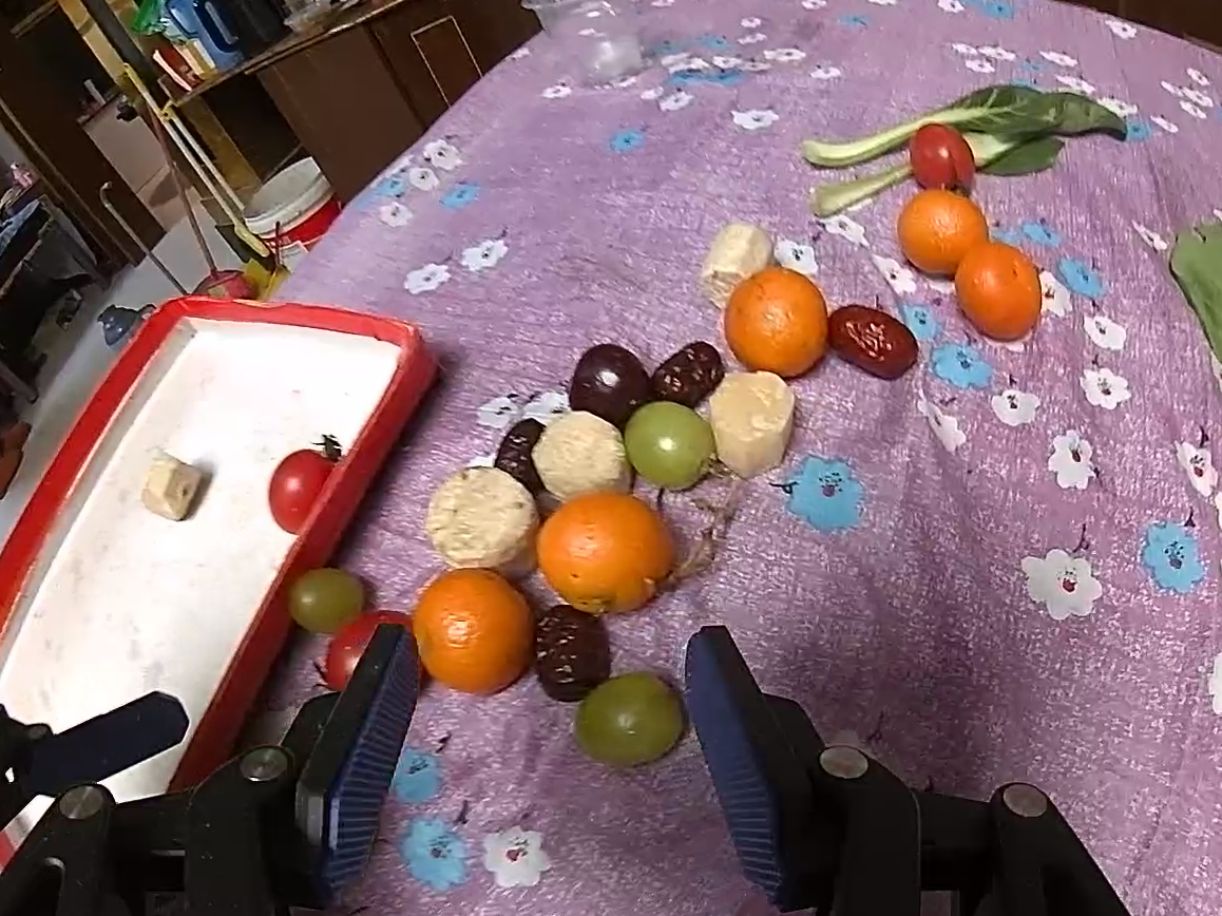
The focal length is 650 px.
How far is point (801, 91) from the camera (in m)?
0.312
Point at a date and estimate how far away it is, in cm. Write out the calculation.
Pixel: (570, 649)
Endpoints: (571, 703), (575, 608)
Apparent size = sqrt((575 - 571)^2 + (703 - 608)^2) = 95 px
Actual size ≈ 2.7 cm
Distance = focal length * actual size / apparent size = 650 * 2.7 / 95 = 18.5 cm
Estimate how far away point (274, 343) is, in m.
0.309
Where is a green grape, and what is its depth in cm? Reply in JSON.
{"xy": [629, 719], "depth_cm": 15.1}
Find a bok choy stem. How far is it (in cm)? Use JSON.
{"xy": [970, 125], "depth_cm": 23.4}
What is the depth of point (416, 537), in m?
0.229
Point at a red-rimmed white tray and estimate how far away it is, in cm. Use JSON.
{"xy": [36, 506], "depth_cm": 27.9}
